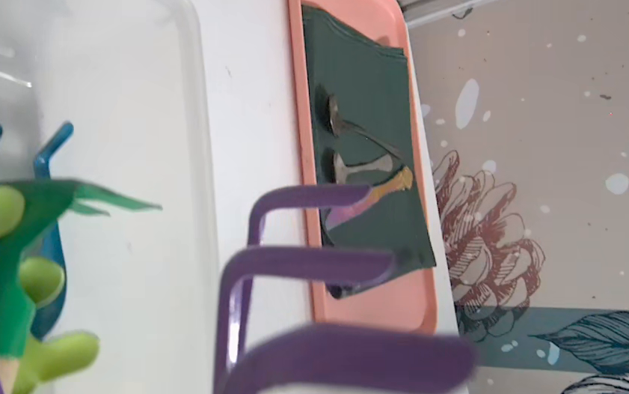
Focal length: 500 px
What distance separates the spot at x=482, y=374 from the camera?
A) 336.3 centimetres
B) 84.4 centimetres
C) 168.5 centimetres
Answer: B) 84.4 centimetres
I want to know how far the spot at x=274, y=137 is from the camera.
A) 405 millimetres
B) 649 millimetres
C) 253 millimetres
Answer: A) 405 millimetres
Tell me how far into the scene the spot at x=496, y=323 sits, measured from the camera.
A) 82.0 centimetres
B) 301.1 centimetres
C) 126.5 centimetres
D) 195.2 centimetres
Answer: A) 82.0 centimetres
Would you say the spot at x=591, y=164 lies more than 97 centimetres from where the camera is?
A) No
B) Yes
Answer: A) No
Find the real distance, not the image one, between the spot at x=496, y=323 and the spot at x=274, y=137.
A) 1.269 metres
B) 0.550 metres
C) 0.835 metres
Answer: B) 0.550 metres
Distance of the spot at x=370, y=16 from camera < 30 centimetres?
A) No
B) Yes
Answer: A) No
